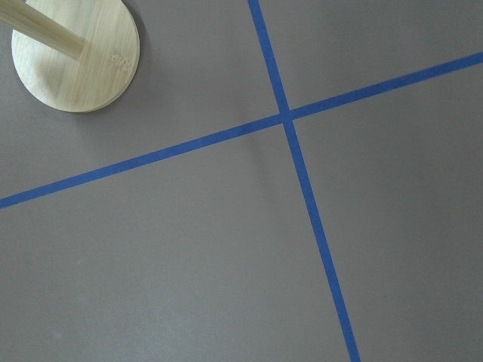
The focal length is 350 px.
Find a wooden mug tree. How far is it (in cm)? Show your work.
Pixel: (76, 47)
Opposite edges: (13, 56), (138, 56)
Size in pixels = 138 - 13 = 125 px
Actual size: about 12.7 cm
Depth = focal length * actual size / size in pixels = 350 * 12.7 / 125 = 35.6 cm
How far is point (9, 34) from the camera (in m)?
0.36
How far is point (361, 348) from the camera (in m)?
0.37
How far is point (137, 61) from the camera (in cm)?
34.6
